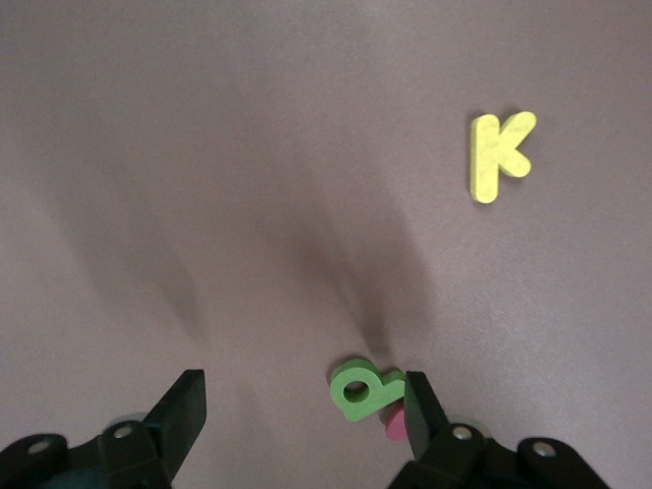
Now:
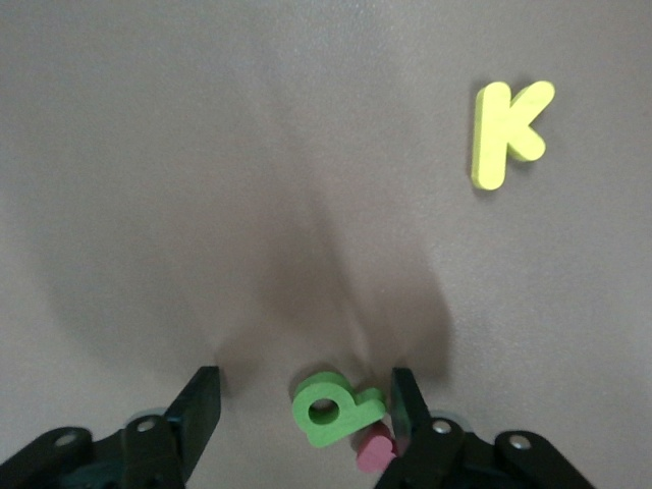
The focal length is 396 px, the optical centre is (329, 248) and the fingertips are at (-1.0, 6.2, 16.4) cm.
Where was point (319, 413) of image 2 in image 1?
[352, 393]
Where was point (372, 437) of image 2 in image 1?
[397, 411]
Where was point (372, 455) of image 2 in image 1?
[398, 427]
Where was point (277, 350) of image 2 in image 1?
[311, 340]
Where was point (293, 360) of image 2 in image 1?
[328, 348]
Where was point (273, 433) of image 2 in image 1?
[313, 410]
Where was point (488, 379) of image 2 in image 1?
[493, 359]
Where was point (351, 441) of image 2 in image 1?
[380, 415]
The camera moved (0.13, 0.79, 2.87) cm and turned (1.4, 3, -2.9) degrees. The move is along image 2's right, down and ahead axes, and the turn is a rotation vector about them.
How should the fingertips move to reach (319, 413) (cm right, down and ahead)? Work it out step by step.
In image 1: (352, 393)
Lens distortion: small, but there's too little parallax to triangulate reliably
Depth by eye ~ 14.8 cm
Right of the camera = (x - centre x) * depth / focal length = (319 - 329) * 14.8 / 396 = -0.4 cm
Down from the camera = (y - centre y) * depth / focal length = (413 - 248) * 14.8 / 396 = 6.2 cm
Offset = (right, down, depth) - fingertips = (-0.4, 6.2, 14.8) - (-1.0, 6.2, 16.4) = (0.6, 0.0, -1.6) cm
If I closed now, would that point be between the fingertips? yes
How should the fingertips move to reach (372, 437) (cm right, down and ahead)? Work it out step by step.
In image 1: (397, 411)
Lens distortion: small
Corrected for the turn = (397, 411) rotated by (-1.4, -3, 2.9) degrees = (368, 424)
Parallax in y = 424 - 437 = -13 px
Pixels from centre = 424 - 248 = 176 px
Depth = (focal length * move down - pixels from centre * move ahead) / parallax = (396 * 0.79 - 176 * 2.87) / (-13) = (312.84 - 505.12) / (-13) = -192.28 / (-13) = 14.8 cm
Right of the camera = (x - centre x) * depth / focal length = (372 - 329) * 14.8 / 396 = 1.6 cm
Down from the camera = (y - centre y) * depth / focal length = (437 - 248) * 14.8 / 396 = 7.1 cm
Offset = (right, down, depth) - fingertips = (1.6, 7.1, 14.8) - (-1.0, 6.2, 16.4) = (2.6, 0.9, -1.6) cm
If I closed now, would that point be between the fingertips? maybe
